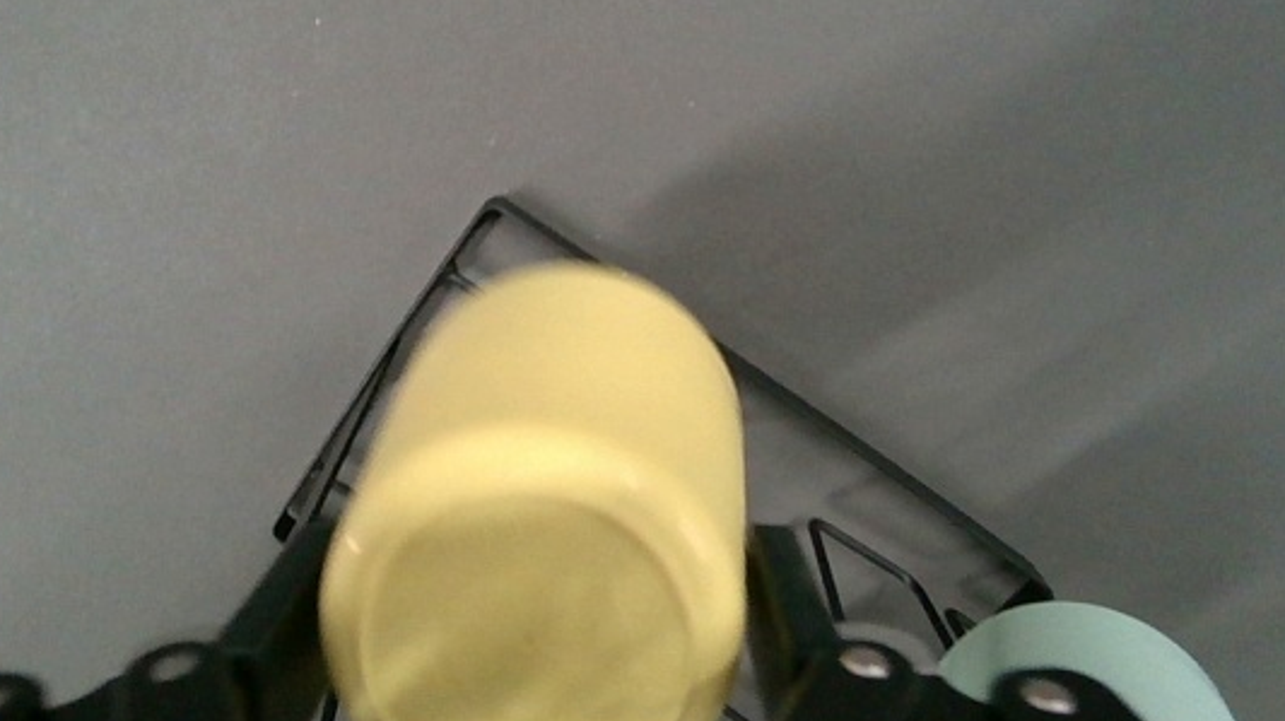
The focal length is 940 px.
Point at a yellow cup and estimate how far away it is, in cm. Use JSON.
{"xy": [534, 546], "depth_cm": 12.4}
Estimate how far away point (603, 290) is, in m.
0.173
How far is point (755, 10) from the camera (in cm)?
26.8
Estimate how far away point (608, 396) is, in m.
0.136
